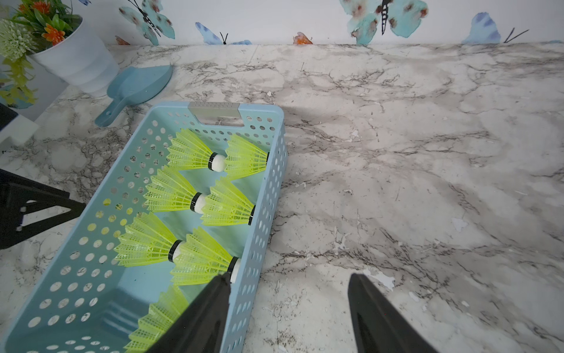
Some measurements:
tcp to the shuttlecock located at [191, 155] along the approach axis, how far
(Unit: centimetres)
20.7

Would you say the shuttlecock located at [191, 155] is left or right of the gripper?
left

